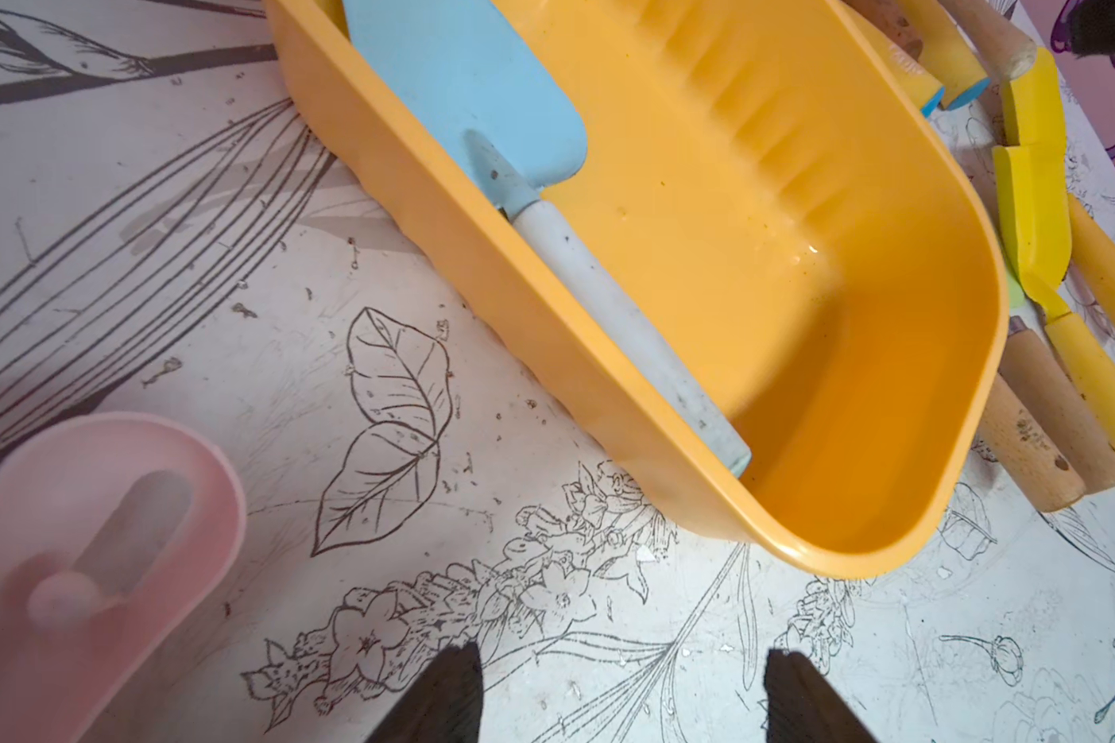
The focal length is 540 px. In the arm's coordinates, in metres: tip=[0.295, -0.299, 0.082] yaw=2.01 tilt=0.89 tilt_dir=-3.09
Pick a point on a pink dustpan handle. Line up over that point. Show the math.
Pink dustpan handle: at (13, 658)
Where the gripper would land: (522, 639)
Gap right in the image: about -0.098 m
Gap up in the image: about 0.004 m
Image right, in the arm's axes = (cos(yaw), sin(yaw)) = (cos(2.01), sin(2.01)) = (-0.425, 0.905)
Image up, in the arm's axes = (-sin(yaw), cos(yaw)) = (-0.905, -0.425)
Move = gap right * image right + gap up * image up = -0.098 * (-0.425, 0.905) + 0.004 * (-0.905, -0.425) = (0.038, -0.090) m
Target = tip + move = (0.295, -0.299) + (0.038, -0.090) = (0.333, -0.389) m
Length of the move = sqrt(0.038^2 + (-0.090)^2) = 0.098 m
Lined up before moving (within 0.02 m)? 0.098 >= 0.02, so no
